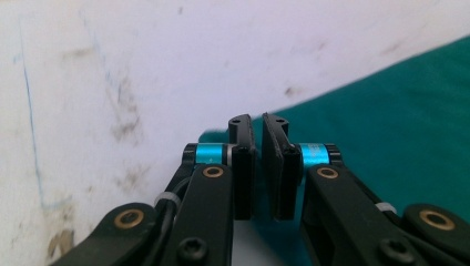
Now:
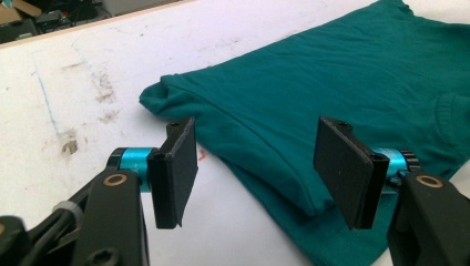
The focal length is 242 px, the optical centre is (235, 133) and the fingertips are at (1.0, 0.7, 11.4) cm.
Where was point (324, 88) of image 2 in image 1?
out of view
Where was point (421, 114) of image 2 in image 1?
out of view
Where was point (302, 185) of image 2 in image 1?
out of view
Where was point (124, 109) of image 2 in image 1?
[158, 163]
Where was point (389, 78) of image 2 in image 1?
out of view
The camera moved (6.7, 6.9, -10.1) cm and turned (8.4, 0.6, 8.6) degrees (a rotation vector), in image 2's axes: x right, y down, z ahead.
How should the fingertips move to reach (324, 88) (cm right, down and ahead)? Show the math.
Same point in image 1: out of view, so can't triangulate
Depth by eye ≈ 23.5 cm
Right of the camera = (x - centre x) * depth / focal length = (324 - 235) * 23.5 / 242 = 8.6 cm
Down from the camera = (y - centre y) * depth / focal length = (88 - 133) * 23.5 / 242 = -4.4 cm
From the fingertips = (right, down, depth) - fingertips = (8.6, -4.4, 23.5) - (1.0, 0.7, 11.4) = (7.6, -5.1, 12.1) cm
Between the fingers? no
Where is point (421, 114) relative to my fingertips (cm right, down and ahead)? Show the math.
Same point in image 1: out of view, so can't triangulate
Depth by eye ≈ 18.9 cm
Right of the camera ≈ 14.8 cm
Down from the camera ≈ -1.5 cm
From the fingertips = (right, down, depth) - fingertips = (14.8, -1.5, 18.9) - (1.0, 0.7, 11.4) = (13.8, -2.2, 7.5) cm
Between the fingers? no
